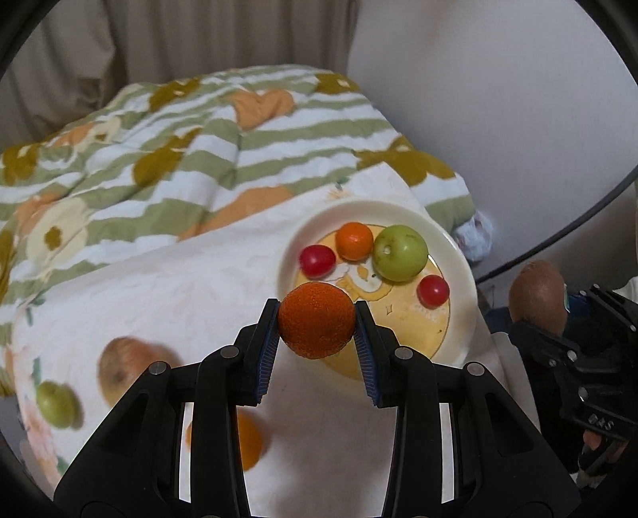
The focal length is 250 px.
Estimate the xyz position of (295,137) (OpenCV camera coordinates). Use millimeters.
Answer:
(-61, -295, 630)

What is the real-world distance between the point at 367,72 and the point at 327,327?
3.831 feet

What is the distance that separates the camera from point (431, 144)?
0.76m

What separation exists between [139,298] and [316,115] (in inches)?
26.56

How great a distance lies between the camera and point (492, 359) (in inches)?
7.71

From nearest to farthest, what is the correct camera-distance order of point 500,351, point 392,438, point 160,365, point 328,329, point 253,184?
1. point 160,365
2. point 328,329
3. point 392,438
4. point 500,351
5. point 253,184

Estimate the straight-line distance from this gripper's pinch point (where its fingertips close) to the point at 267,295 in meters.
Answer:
0.10

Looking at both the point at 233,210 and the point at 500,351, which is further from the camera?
the point at 233,210

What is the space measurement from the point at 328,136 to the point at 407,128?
40.6cm

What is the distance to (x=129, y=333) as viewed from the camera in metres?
0.18

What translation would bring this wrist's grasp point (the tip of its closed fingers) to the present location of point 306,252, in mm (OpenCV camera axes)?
(-9, -28, 85)

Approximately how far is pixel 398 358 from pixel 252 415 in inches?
6.39

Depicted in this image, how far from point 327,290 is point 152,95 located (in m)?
1.05

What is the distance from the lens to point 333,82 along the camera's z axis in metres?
0.81

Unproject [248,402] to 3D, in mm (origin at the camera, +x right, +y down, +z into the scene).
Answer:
(-22, 50, 64)

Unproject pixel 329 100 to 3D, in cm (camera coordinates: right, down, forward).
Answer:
(4.1, -49.0, 73.2)

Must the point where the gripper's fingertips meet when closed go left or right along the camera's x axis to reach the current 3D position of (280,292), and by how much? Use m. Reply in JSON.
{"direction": "left", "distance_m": 0.030}

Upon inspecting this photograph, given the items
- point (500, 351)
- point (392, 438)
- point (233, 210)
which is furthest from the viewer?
point (233, 210)

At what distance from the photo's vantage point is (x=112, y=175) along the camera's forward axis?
1.542ft

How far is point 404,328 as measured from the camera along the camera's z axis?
21.4 centimetres

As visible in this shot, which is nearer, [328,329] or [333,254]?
[328,329]

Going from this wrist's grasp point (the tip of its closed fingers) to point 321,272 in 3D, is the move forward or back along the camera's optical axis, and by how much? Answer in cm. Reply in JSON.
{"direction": "forward", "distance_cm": 8.6}

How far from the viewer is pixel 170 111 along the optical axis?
2.101ft

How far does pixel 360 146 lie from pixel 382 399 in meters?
0.65

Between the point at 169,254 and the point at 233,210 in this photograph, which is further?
the point at 233,210

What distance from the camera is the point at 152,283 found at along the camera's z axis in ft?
0.69

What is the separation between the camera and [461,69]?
50.3cm
